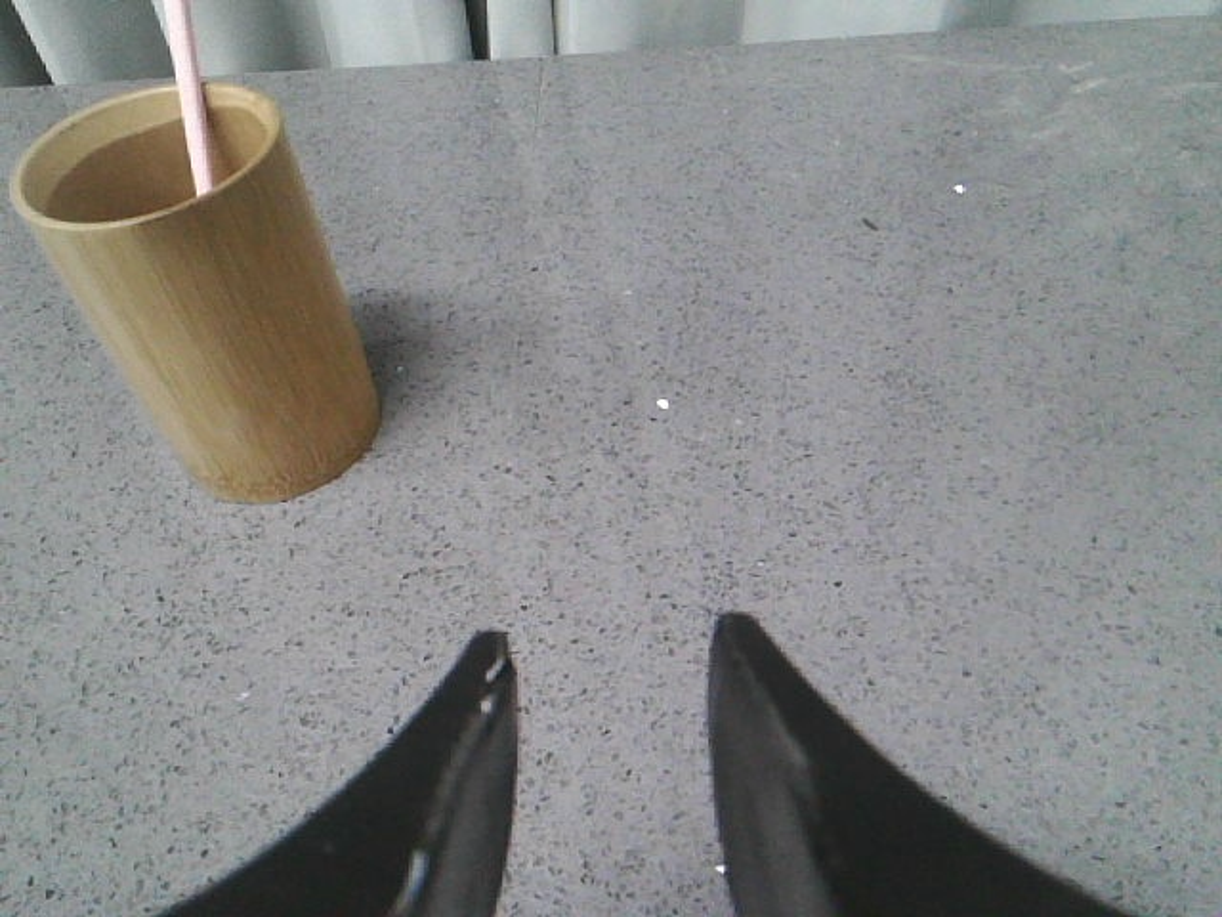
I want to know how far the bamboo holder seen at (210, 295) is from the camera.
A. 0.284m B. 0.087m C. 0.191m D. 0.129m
A.
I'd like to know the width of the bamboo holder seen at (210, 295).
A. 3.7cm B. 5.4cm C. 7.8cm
C.
